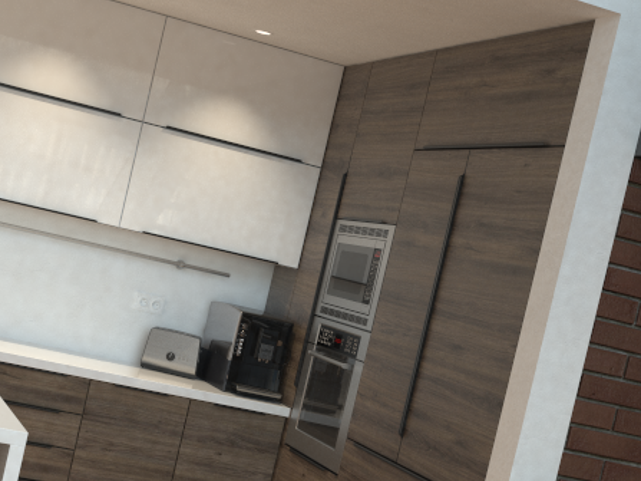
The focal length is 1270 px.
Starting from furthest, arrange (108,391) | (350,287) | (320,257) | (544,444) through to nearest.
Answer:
(350,287) → (320,257) → (108,391) → (544,444)

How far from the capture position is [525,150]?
427 centimetres

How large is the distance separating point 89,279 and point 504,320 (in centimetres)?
234

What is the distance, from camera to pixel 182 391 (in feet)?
17.6

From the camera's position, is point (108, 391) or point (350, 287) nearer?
point (108, 391)

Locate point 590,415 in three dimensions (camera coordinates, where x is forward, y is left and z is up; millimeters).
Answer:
(3998, -821, -539)

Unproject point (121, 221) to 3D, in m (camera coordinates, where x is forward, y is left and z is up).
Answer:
(5.53, 0.87, 0.08)

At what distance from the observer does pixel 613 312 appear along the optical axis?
4.01m

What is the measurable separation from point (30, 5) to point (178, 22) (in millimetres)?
652

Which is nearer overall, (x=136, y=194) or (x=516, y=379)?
(x=516, y=379)

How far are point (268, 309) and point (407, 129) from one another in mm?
1361

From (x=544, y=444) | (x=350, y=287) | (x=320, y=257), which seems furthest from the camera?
(x=350, y=287)

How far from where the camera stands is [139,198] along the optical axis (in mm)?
5550

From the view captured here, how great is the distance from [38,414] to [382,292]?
59.3 inches

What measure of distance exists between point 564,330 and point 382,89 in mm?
1815

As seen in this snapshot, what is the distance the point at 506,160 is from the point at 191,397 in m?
1.82

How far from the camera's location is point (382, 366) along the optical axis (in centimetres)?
485

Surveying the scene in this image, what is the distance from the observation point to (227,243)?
5.71m

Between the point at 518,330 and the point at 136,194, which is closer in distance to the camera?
the point at 518,330

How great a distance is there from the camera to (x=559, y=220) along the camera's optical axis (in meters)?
3.99

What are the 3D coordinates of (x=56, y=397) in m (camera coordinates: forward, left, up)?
(5.19, 1.09, -0.65)

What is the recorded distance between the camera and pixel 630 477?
4.07 meters

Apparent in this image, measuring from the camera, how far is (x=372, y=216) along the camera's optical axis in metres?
5.25
